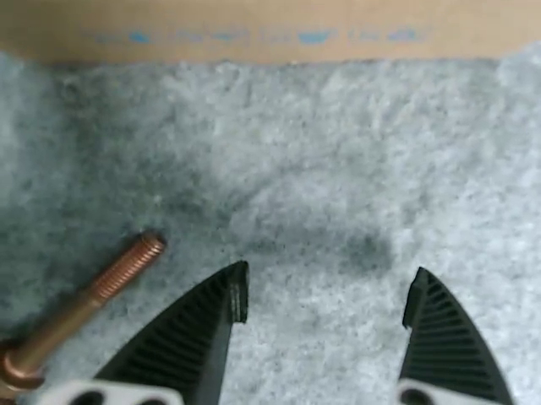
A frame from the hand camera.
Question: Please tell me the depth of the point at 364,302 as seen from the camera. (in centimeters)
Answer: Estimated at 13.0 centimeters.

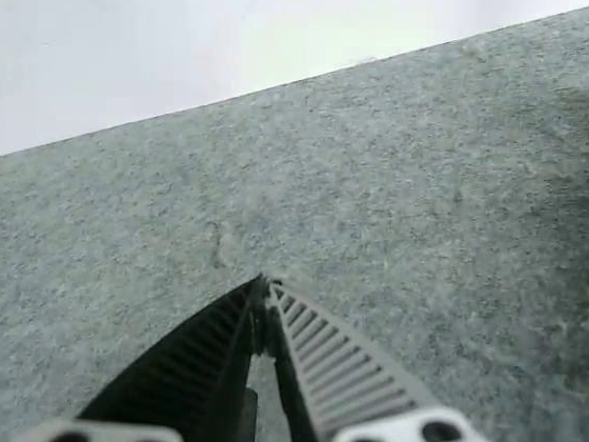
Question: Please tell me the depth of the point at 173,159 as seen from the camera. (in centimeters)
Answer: Estimated at 38.9 centimeters.

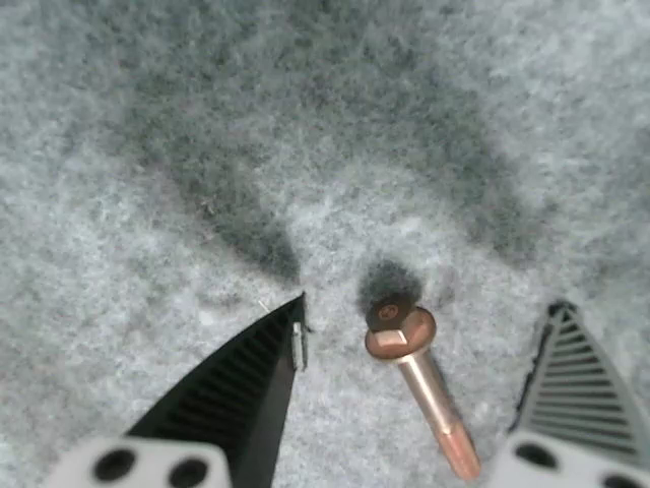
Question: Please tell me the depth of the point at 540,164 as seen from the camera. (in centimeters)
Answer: Estimated at 11.8 centimeters.

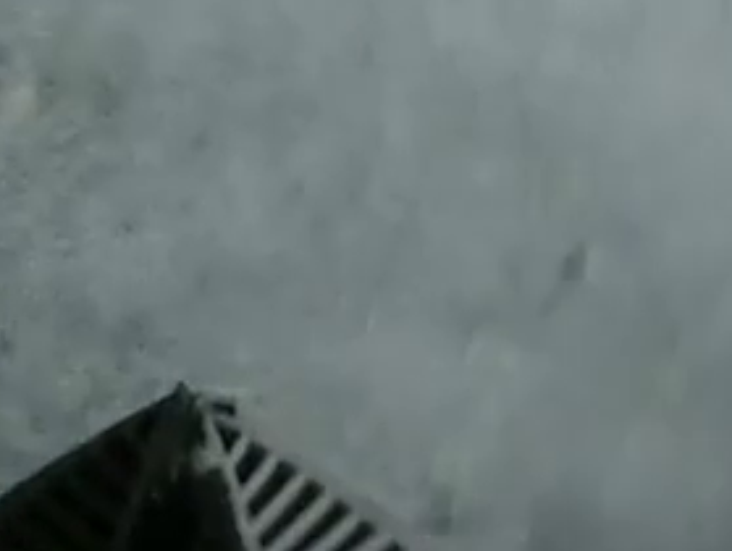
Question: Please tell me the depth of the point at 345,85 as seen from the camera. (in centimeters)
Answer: Estimated at 32.2 centimeters.

